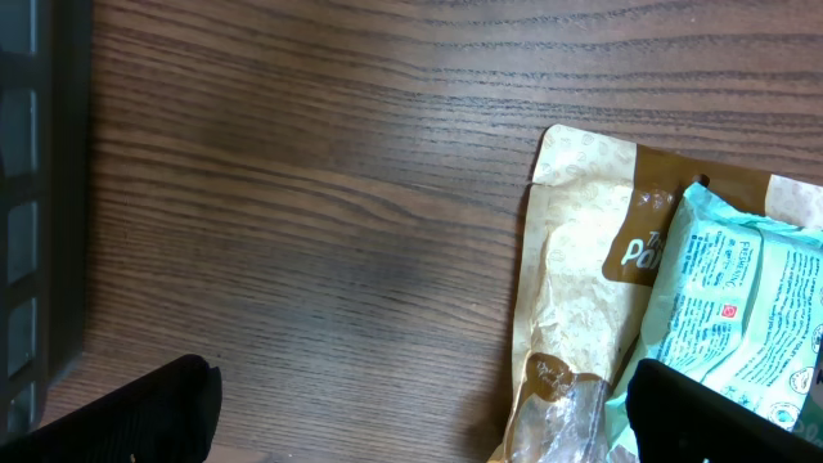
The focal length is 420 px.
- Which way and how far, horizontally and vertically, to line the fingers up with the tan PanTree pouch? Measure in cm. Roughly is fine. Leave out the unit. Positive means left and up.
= -9, 1
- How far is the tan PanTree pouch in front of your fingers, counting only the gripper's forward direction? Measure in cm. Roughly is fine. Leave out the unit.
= 11
